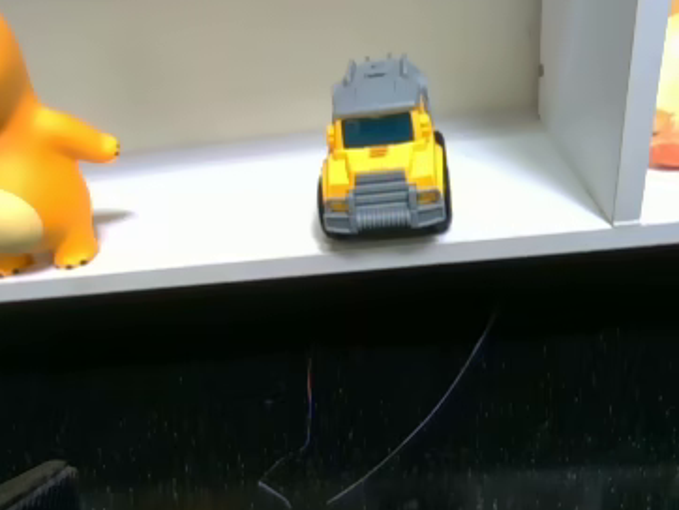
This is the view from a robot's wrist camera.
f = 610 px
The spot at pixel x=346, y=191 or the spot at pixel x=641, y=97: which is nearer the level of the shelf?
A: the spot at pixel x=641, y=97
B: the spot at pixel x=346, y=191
B: the spot at pixel x=346, y=191

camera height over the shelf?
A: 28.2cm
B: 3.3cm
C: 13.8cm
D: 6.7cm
C: 13.8cm

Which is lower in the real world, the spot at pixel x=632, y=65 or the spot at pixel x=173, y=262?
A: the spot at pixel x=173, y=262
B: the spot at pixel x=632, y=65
A: the spot at pixel x=173, y=262

